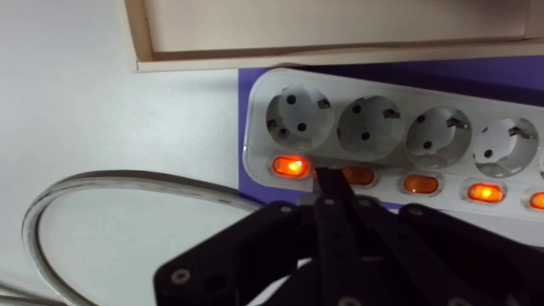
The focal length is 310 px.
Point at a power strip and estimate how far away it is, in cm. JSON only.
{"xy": [398, 157], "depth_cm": 19.1}
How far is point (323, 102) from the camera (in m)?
0.19
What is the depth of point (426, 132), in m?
0.20
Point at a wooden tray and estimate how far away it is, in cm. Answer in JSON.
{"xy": [191, 65], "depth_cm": 19.5}
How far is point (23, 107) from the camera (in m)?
0.21
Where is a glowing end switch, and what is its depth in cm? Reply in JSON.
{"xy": [290, 165], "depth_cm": 19.4}
